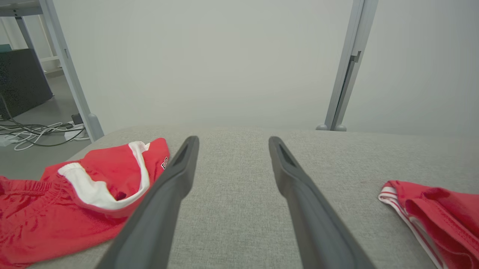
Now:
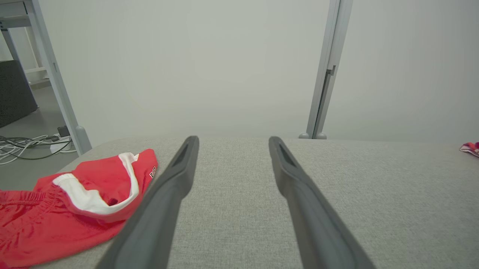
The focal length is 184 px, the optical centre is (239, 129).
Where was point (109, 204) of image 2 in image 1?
[117, 198]
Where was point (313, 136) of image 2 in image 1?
[332, 127]
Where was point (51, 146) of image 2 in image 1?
[66, 133]
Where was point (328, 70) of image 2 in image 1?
[352, 56]
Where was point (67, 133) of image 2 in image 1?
[80, 121]
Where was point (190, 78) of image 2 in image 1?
[203, 64]
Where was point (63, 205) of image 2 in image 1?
[69, 197]
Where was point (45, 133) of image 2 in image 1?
[60, 121]
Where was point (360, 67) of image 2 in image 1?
[388, 53]
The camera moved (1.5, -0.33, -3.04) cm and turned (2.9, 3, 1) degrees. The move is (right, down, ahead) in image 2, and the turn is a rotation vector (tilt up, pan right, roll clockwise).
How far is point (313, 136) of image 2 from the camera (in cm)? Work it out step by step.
Same point in image 1: (332, 127)
Lens distortion: small
With the camera's turn undone = (332, 127) rotated by (-2.9, -3, -1) degrees = (320, 135)
Parallax in x = 320 - 313 = 7 px, too small to triangulate
Depth ≈ 76.5 cm
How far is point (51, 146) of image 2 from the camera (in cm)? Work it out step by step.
Same point in image 1: (66, 133)
Lens distortion: too large to triangulate
Depth ≈ 103.9 cm
